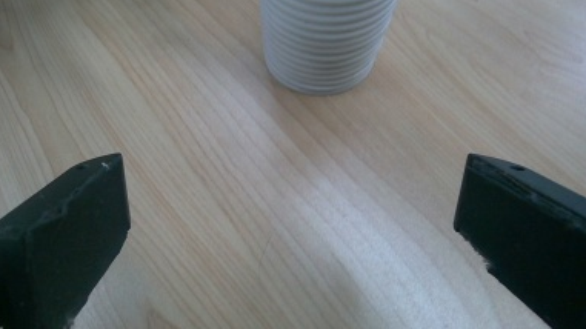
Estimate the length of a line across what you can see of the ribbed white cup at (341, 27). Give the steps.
True span ≈ 6.5 cm
Edge pixels: (263, 27), (386, 27)
Apparent span = 386 − 263 = 123 px
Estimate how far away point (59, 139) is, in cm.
20.3
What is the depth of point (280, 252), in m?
0.165
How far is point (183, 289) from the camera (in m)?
0.160
